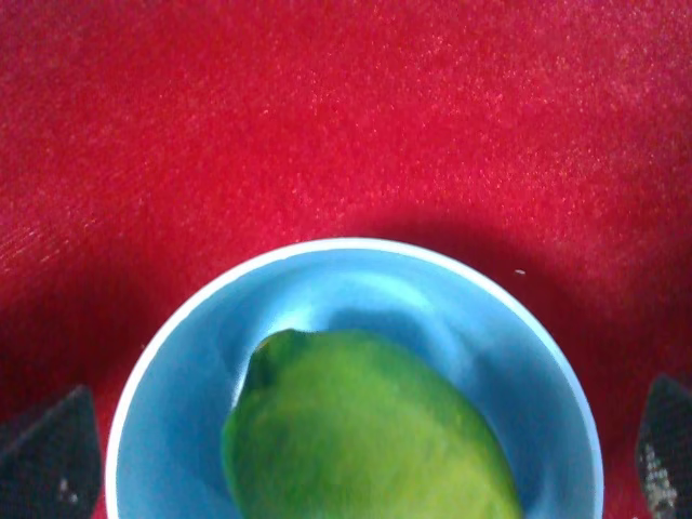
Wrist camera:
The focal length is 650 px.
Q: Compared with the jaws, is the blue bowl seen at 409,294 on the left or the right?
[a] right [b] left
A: a
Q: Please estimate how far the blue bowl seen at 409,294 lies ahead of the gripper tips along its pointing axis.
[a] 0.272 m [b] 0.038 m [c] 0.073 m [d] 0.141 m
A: c
